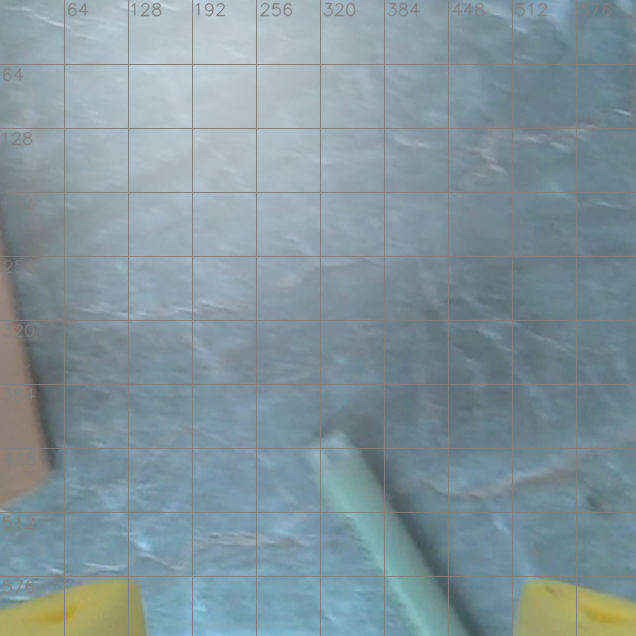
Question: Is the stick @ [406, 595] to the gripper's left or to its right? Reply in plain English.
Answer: Relative to the end effector, the stick @ [406, 595] falls on the right.

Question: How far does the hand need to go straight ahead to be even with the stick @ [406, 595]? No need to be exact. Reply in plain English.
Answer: In the pointing direction, the distance still to close between the jaws and the stick @ [406, 595] is 4 centimeters.

